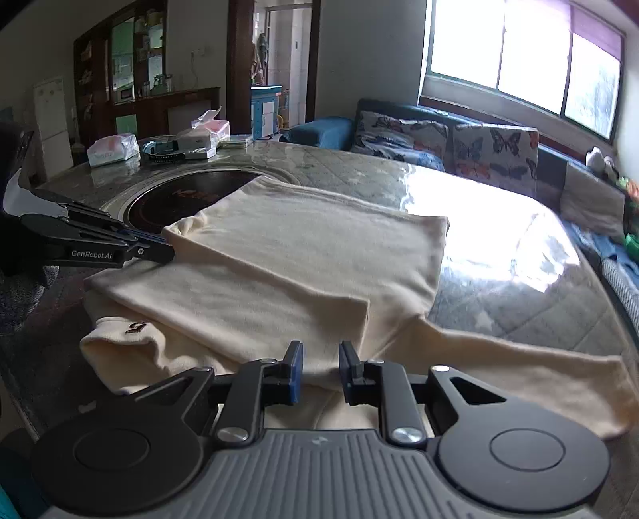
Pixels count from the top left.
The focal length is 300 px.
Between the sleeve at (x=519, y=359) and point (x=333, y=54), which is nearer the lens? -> sleeve at (x=519, y=359)
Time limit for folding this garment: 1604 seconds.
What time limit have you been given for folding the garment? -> The time limit is 1604 seconds.
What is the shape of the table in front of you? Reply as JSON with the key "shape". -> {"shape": "round"}
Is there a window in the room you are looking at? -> Yes, there is.
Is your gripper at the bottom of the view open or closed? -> It is open.
